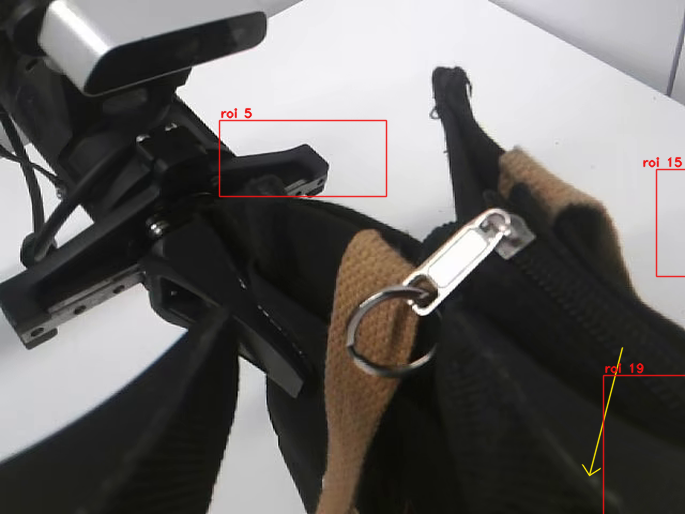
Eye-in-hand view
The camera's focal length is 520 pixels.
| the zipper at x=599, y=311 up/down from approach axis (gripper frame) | Up by 1.8 cm. |
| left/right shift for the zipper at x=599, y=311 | Right by 5.1 cm. |
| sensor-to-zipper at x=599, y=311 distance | 10.3 cm. |
